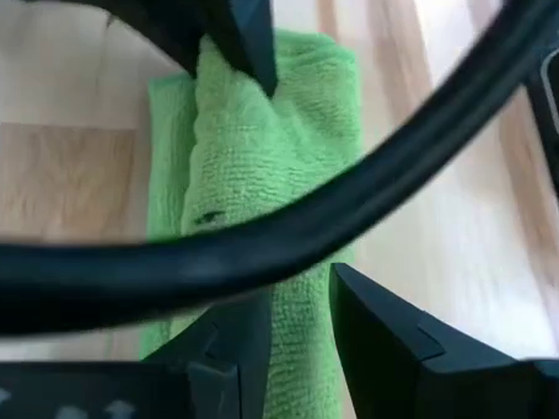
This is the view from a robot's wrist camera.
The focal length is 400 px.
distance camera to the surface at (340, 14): 0.204 metres
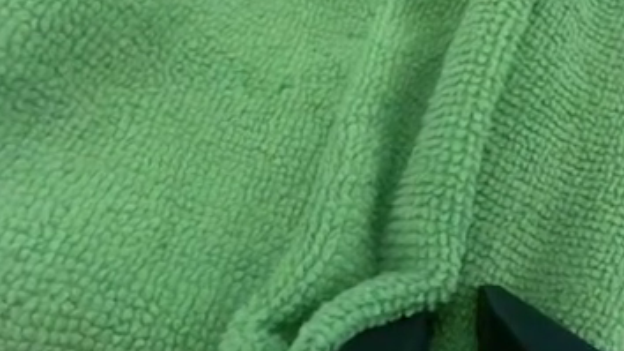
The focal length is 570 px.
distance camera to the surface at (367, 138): 0.121 metres
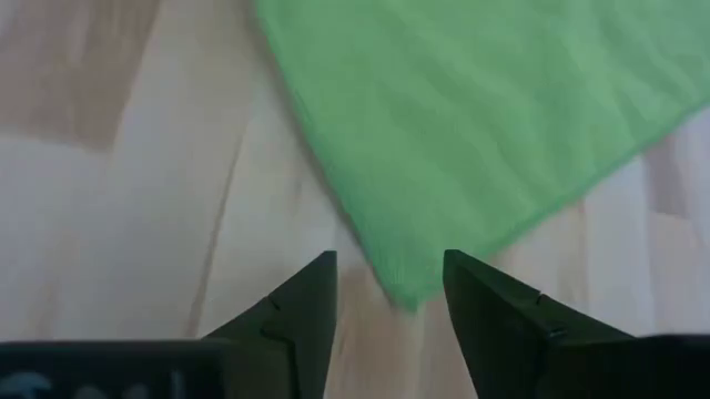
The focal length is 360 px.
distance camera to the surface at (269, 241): 0.143 metres
